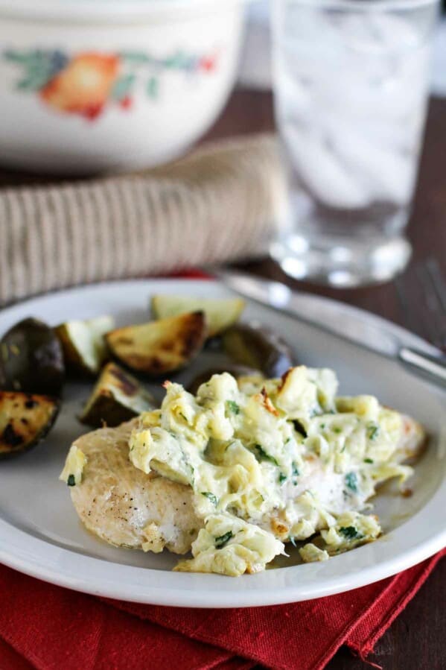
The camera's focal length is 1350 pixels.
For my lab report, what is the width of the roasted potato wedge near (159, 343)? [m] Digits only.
0.030
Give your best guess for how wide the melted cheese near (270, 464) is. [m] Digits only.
0.083
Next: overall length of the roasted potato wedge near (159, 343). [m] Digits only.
0.053
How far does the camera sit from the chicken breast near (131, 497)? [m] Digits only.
0.605
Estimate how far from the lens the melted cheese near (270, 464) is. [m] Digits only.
0.615
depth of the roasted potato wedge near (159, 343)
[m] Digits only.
0.756
